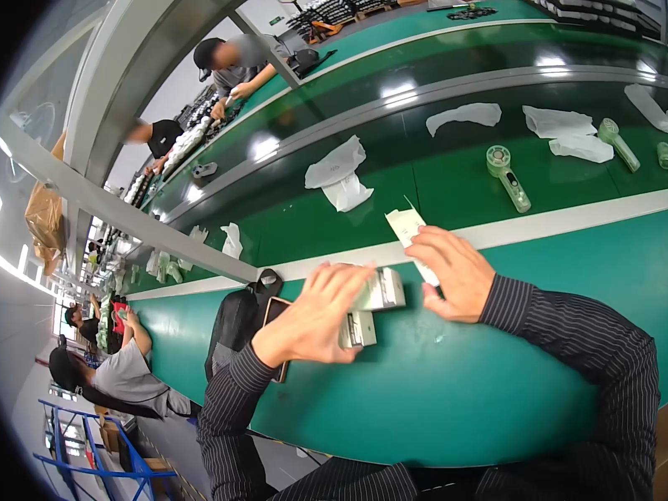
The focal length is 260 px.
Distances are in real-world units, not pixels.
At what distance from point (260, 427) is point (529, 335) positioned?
532mm

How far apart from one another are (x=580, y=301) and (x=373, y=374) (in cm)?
33.0

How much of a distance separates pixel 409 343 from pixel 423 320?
0.042 metres

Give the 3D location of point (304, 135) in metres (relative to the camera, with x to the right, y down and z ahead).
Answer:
(-0.101, -0.359, 0.744)

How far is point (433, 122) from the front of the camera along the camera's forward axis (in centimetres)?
45.0

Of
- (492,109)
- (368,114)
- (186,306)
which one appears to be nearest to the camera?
(492,109)

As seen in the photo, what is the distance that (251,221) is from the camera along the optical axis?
69.3cm

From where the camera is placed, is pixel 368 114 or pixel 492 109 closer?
pixel 492 109

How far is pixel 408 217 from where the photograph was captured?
1.247 ft

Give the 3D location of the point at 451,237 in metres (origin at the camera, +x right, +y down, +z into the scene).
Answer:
(0.153, -0.017, 0.308)

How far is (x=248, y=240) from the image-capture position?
696mm

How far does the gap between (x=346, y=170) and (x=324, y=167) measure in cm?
5.6

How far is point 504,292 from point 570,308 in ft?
0.326

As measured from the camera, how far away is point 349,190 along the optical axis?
503mm

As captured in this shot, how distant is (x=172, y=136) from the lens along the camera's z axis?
185.3 centimetres

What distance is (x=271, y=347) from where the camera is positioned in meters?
0.310

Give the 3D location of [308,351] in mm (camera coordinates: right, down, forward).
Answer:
(-34, 128, 306)

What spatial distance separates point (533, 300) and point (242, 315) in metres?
0.503

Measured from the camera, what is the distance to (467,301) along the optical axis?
28.2 centimetres

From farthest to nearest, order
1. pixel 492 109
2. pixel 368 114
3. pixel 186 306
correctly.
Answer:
pixel 186 306 > pixel 368 114 > pixel 492 109

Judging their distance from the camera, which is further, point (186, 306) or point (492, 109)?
point (186, 306)

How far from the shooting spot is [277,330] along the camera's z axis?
1.050ft
